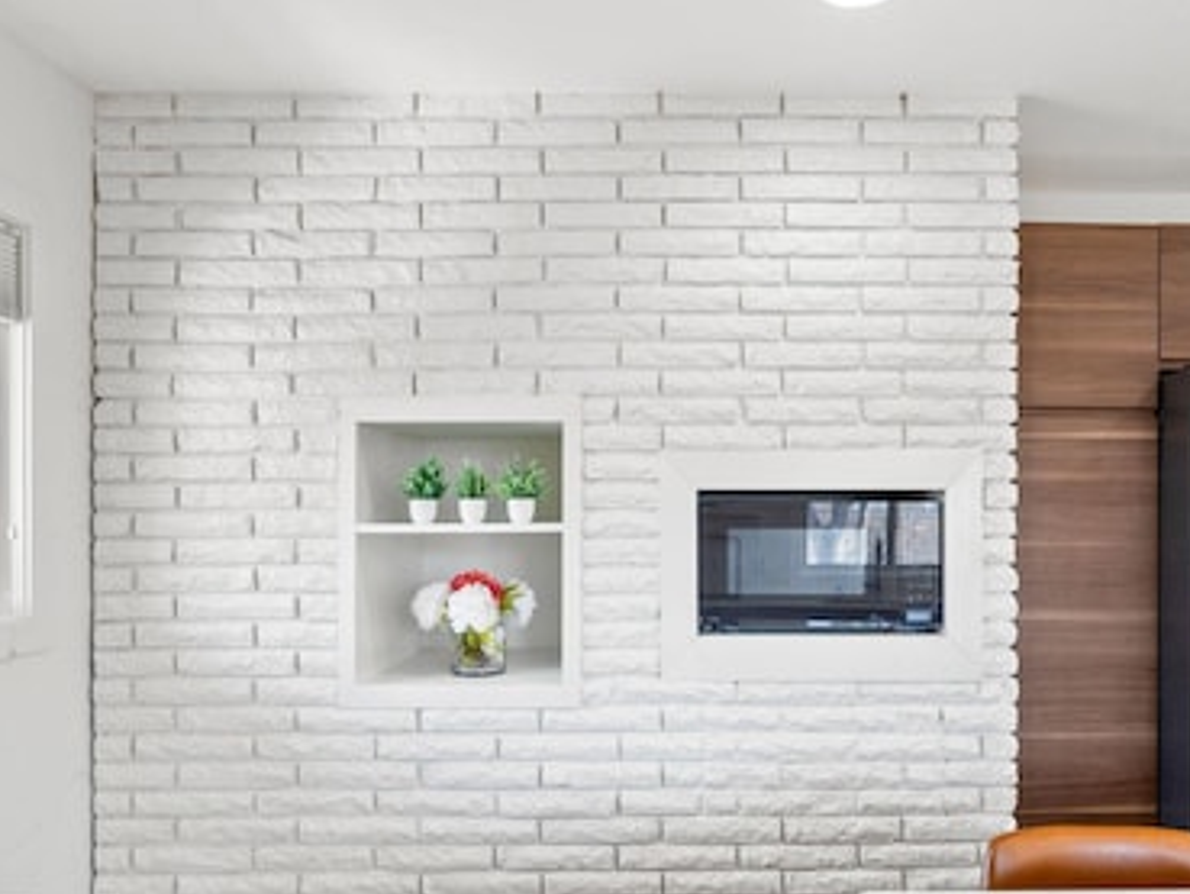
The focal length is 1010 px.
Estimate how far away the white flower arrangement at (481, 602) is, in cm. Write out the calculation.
Edges: (411, 600), (537, 604)
Actual span: about 32.1 cm
Apparent span = sqrt((537 - 411)^2 + (604 - 600)^2) = 126 px
Depth = focal length * actual span / apparent span = 1010 * 32.1 / 126 = 257.3 cm
